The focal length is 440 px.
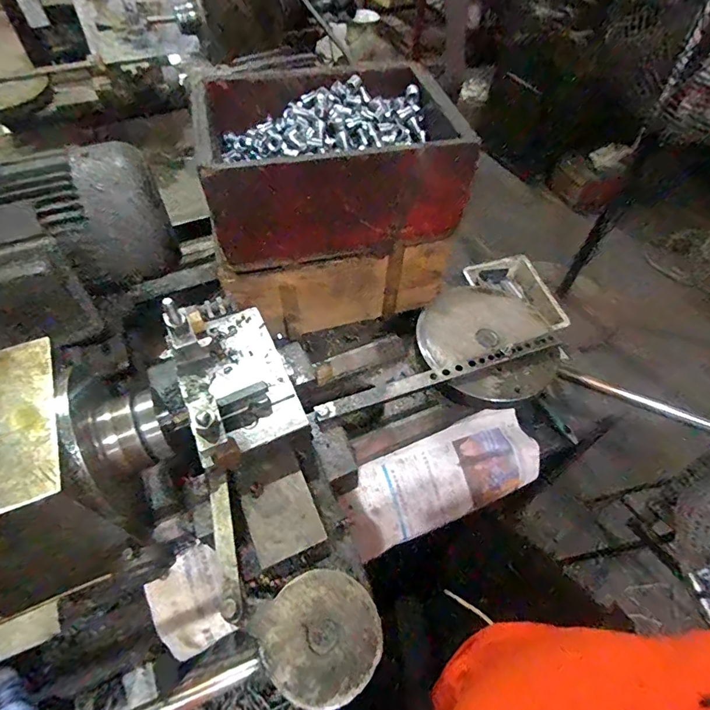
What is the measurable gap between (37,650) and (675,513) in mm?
892

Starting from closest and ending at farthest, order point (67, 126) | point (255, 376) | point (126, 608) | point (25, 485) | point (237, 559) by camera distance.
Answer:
point (25, 485)
point (237, 559)
point (255, 376)
point (126, 608)
point (67, 126)

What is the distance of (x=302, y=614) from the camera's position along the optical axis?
388 millimetres

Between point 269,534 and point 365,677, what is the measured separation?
0.479ft

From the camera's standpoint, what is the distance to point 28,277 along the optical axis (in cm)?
51.6

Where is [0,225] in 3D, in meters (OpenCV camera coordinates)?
(-0.429, -0.156, 0.538)

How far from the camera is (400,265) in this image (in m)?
0.696

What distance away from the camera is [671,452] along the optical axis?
734 millimetres

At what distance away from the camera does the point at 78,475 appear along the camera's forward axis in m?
0.346

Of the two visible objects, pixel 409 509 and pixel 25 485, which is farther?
pixel 409 509

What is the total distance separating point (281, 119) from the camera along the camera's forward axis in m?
0.675

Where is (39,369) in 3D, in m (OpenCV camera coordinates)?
(-0.270, 0.012, 0.380)

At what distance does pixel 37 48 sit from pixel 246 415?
264.9 cm

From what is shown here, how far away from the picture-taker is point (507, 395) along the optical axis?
0.557 metres

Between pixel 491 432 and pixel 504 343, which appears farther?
pixel 491 432

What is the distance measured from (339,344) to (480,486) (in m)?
0.325

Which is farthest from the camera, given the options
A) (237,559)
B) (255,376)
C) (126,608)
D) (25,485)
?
(126,608)

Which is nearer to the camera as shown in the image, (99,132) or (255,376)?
(255,376)

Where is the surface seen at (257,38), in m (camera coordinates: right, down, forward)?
(-0.229, -0.749, 1.050)

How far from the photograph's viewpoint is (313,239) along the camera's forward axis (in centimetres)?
62.0

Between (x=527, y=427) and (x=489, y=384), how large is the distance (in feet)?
0.537

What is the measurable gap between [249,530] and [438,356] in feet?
1.026

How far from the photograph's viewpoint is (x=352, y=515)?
583 millimetres
